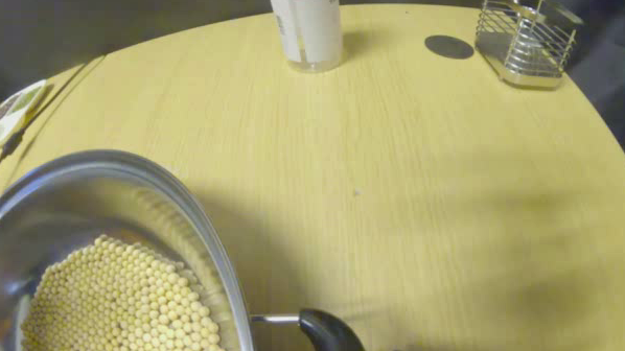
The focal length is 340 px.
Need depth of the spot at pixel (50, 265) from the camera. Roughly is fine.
0.20 m.
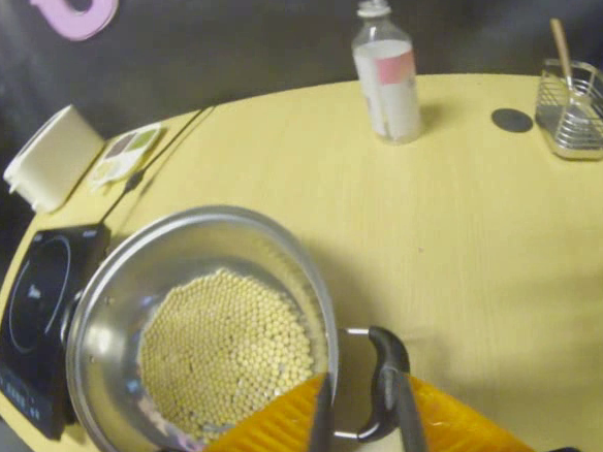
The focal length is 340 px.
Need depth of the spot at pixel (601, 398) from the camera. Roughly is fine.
0.13 m.
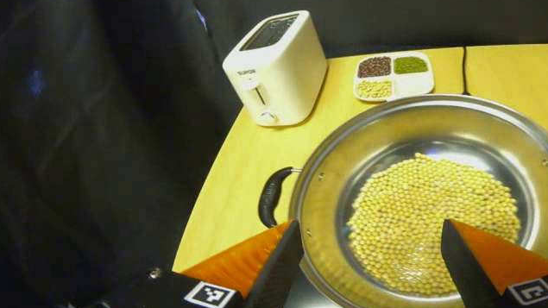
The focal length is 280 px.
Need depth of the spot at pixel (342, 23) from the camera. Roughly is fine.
0.53 m.
